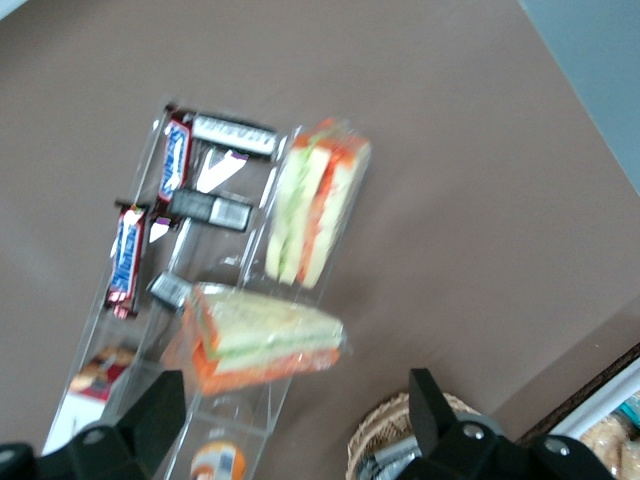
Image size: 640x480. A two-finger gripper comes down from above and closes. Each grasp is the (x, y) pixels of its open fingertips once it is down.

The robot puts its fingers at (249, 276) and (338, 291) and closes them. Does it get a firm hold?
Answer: No

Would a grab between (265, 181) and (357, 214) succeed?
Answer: Yes

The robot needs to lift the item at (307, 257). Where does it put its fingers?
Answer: [[260, 189], [361, 208]]

